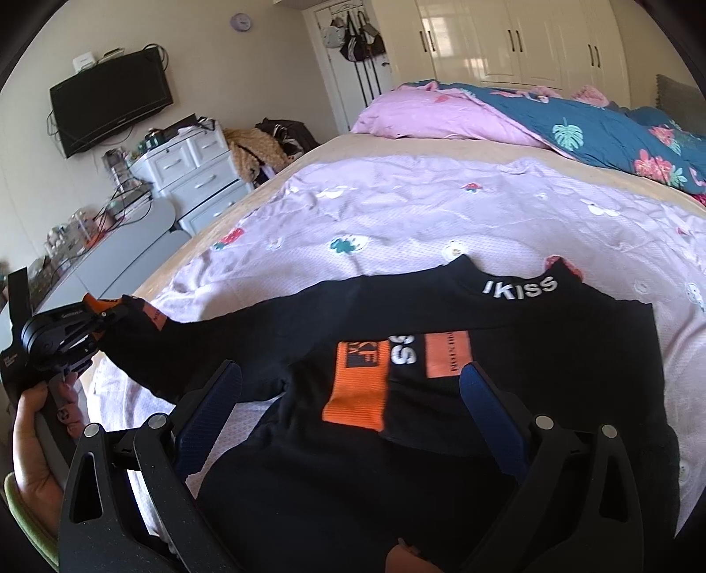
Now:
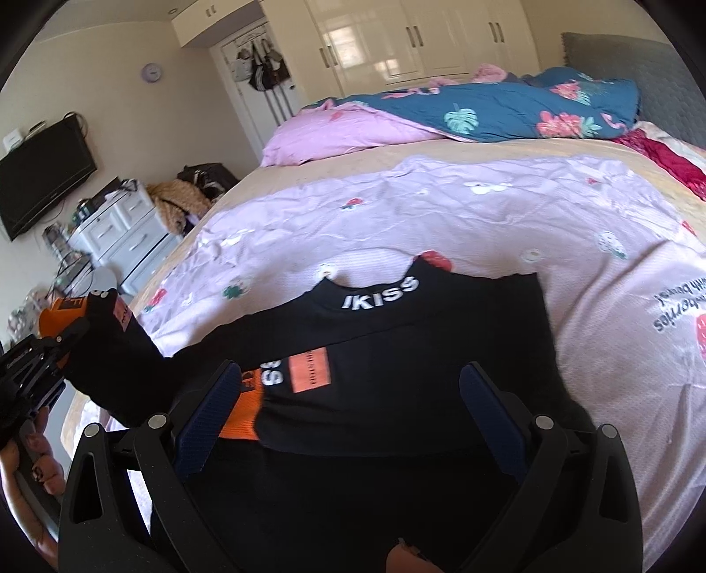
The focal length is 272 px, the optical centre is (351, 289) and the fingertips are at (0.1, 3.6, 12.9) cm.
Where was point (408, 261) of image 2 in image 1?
[543, 260]
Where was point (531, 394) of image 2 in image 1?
[645, 416]
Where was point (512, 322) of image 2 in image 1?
[635, 345]
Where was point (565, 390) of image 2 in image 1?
[665, 418]
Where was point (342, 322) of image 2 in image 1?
[479, 308]
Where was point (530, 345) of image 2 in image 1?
[647, 370]
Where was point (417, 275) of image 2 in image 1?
[556, 276]
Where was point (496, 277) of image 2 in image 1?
[619, 298]
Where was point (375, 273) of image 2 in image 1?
[509, 264]
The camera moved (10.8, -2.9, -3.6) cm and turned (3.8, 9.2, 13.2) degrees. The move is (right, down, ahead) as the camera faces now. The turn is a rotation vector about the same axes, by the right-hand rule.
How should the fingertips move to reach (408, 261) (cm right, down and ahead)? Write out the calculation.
Same point in image 1: (543, 260)
Lens distortion: too large to triangulate
Depth by eye ~ 35.9 cm
Right of the camera ~ 7.8 cm
Down from the camera ~ -3.8 cm
Offset = (right, down, depth) - fingertips = (7.8, -3.8, 35.9) - (0.1, 3.6, 12.9) = (7.7, -7.4, 23.0) cm
If I closed now, would that point be between the fingertips? no
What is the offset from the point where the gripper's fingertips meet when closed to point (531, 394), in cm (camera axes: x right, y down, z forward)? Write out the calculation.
Same point in image 1: (645, 416)
Lens distortion: too large to triangulate
Depth by eye ~ 17.3 cm
Right of the camera ~ 14.7 cm
Down from the camera ~ 8.6 cm
Offset = (right, down, depth) - fingertips = (14.7, 8.6, 17.3) - (0.1, 3.6, 12.9) = (14.6, 5.0, 4.4) cm
If I closed now, would that point be between the fingertips? no
